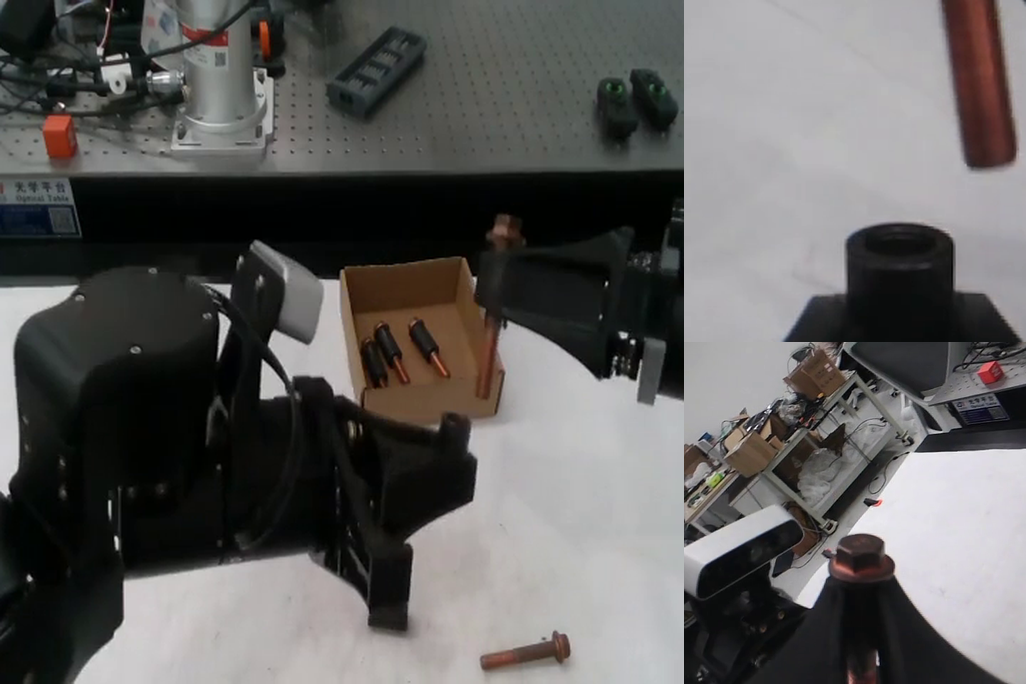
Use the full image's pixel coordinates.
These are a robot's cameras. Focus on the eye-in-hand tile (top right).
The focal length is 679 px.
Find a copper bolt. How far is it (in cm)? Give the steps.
Pixel: (976, 60)
Opposite edges: (942, 13), (997, 4)
Span in pixels = sqrt((997 - 942)^2 + (13 - 4)^2) = 56 px
True span: about 1.1 cm
Depth = focal length * true span / span in pixels = 679 * 1.1 / 56 = 13.3 cm
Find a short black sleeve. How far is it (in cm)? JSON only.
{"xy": [899, 306], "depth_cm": 10.2}
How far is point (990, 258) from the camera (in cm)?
51.2
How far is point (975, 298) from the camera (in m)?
0.110
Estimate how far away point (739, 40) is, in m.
0.598
